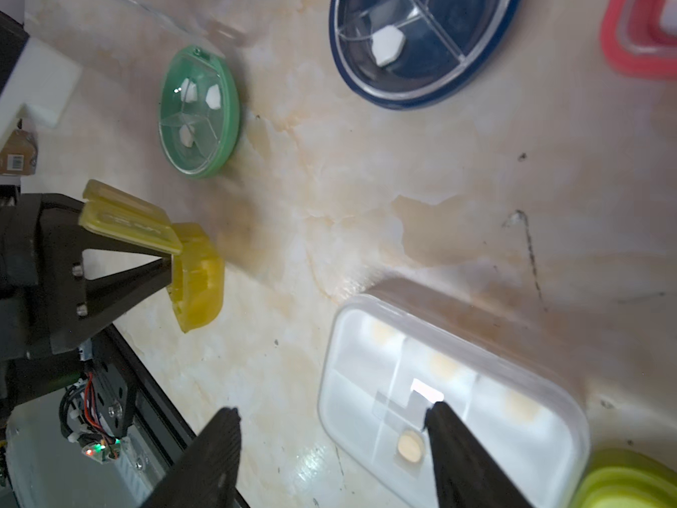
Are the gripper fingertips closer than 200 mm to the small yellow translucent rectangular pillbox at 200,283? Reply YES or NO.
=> YES.
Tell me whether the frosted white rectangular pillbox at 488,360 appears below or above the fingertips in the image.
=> Above.
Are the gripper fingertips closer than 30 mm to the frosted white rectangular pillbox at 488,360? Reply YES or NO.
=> NO.
